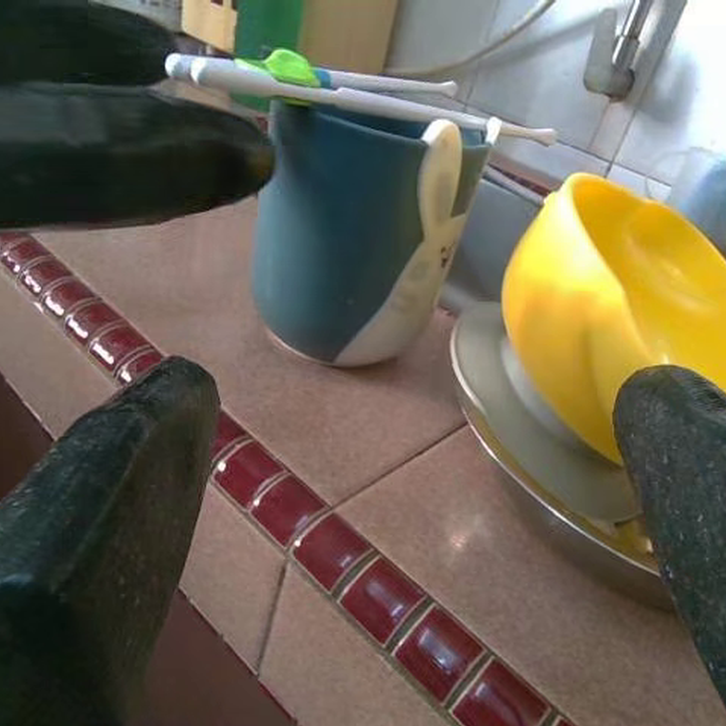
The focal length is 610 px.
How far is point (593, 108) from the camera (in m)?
0.617
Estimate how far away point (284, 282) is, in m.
0.224
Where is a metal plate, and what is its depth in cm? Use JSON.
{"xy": [610, 546], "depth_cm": 16.6}
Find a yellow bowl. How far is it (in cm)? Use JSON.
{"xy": [616, 288], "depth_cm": 15.4}
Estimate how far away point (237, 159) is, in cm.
14.0
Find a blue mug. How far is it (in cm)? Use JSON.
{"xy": [364, 205], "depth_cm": 19.8}
